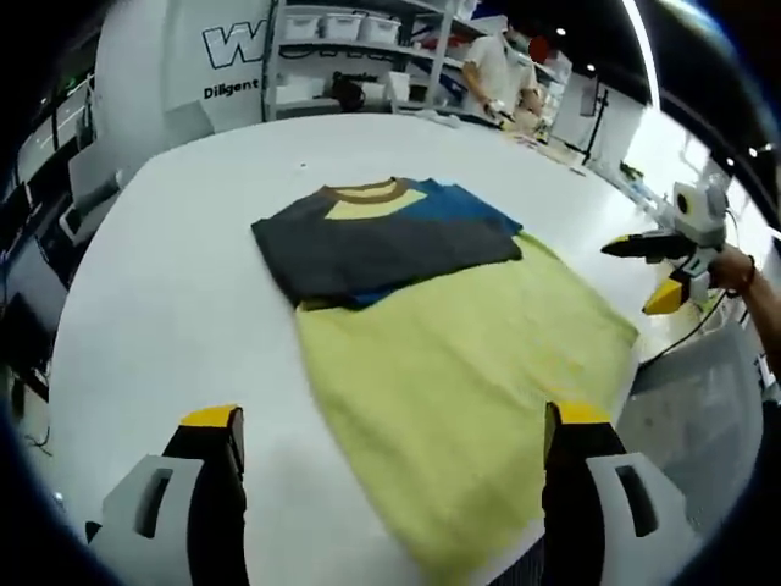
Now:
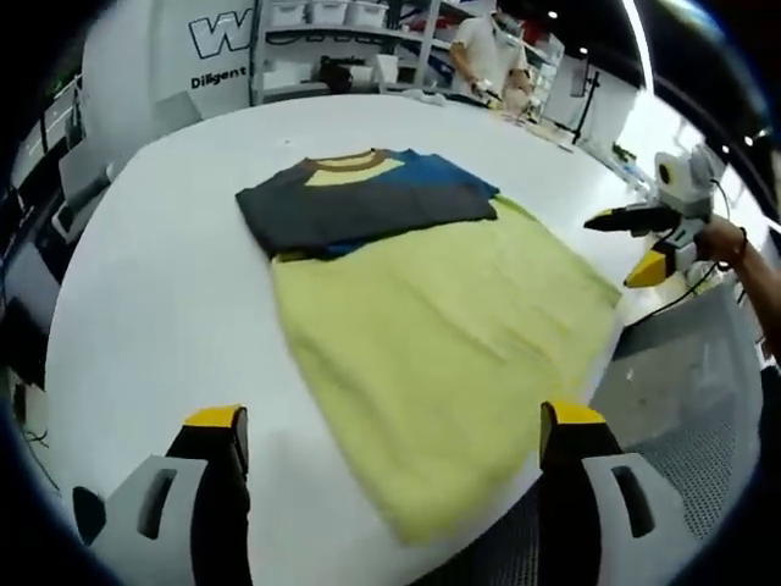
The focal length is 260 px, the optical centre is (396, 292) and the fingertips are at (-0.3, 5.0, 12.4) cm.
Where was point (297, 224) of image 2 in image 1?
[319, 265]
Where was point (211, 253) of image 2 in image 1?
[227, 290]
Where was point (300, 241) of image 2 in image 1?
[324, 287]
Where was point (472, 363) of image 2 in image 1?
[494, 409]
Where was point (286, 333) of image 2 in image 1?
[311, 384]
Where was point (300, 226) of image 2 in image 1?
[323, 268]
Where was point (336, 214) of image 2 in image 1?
[359, 255]
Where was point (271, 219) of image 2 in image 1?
[291, 258]
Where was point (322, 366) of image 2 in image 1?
[351, 424]
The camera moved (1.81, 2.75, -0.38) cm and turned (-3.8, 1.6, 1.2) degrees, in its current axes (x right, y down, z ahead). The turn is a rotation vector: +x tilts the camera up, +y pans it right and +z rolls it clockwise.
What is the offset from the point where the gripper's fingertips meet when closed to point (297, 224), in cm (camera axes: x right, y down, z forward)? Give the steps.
Same point in image 1: (319, 265)
Lens distortion: too large to triangulate
Depth ≈ 23.8 cm
Right of the camera ≈ -9.8 cm
Down from the camera ≈ -6.8 cm
From the fingertips = (right, down, depth) - fingertips = (-9.8, -6.8, 23.8) - (-0.3, 5.0, 12.4) = (-9.5, -11.8, 11.4) cm
If I closed now, would that point be between the fingertips? no
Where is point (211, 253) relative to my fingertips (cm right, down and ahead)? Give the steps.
Same point in image 1: (227, 290)
Lens distortion: too large to triangulate
Depth ≈ 21.1 cm
Right of the camera ≈ -18.6 cm
Down from the camera ≈ -4.0 cm
From the fingertips = (right, down, depth) - fingertips = (-18.6, -4.0, 21.1) - (-0.3, 5.0, 12.4) = (-18.3, -9.0, 8.7) cm
If I closed now, would that point be between the fingertips? no
